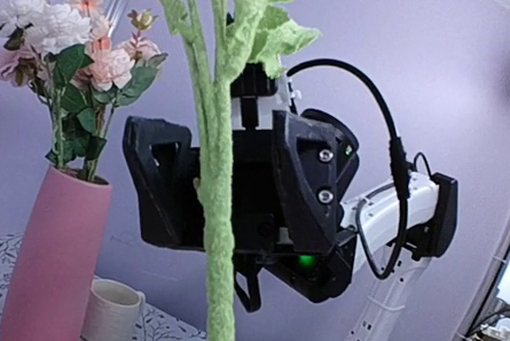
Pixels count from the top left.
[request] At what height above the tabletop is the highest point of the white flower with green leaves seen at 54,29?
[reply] Approximately 453 mm
